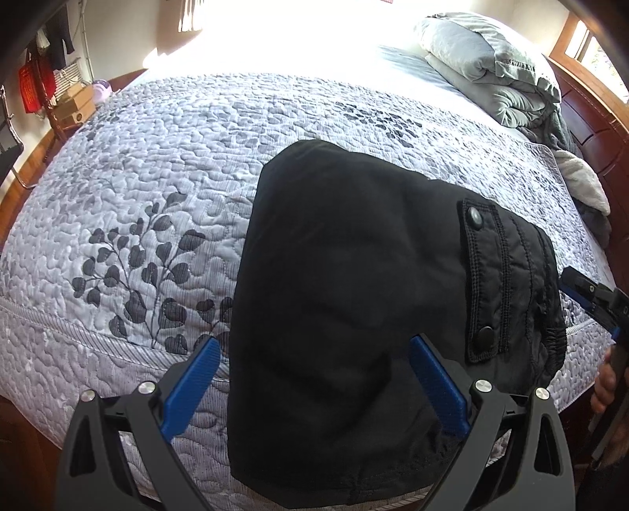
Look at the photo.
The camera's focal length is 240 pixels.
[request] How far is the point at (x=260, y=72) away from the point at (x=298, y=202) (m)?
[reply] 0.590
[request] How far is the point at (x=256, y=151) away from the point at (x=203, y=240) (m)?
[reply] 0.154
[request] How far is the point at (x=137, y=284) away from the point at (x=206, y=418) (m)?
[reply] 0.140
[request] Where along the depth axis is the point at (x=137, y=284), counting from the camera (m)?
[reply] 0.187
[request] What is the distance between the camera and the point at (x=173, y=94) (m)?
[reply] 0.373
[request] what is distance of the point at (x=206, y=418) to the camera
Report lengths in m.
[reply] 0.154
